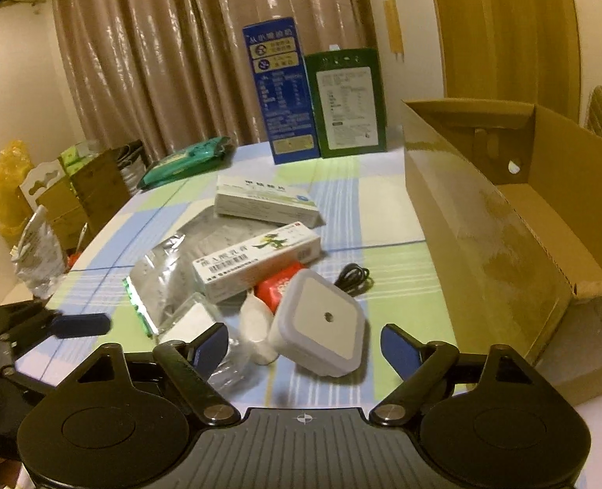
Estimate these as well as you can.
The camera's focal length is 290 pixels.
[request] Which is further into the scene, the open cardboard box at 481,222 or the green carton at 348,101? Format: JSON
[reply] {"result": "green carton"}
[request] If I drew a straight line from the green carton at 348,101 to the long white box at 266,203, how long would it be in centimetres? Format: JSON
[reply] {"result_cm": 26.9}
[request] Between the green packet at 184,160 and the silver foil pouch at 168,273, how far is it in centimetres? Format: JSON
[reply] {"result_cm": 38.8}
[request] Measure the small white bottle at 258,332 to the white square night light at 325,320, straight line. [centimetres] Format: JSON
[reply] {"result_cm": 6.2}
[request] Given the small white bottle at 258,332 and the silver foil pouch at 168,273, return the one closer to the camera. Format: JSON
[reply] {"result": "small white bottle"}
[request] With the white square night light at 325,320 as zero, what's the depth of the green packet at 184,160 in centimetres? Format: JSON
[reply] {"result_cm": 38.7}
